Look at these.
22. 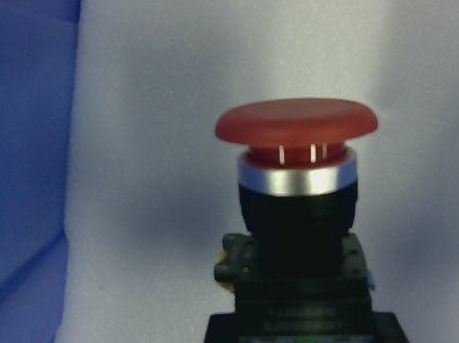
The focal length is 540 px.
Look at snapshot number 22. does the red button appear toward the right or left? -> right
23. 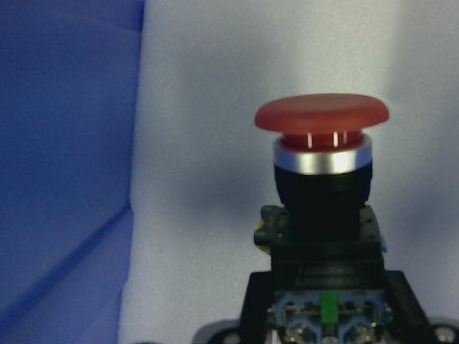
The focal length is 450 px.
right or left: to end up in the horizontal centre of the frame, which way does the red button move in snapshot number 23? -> left
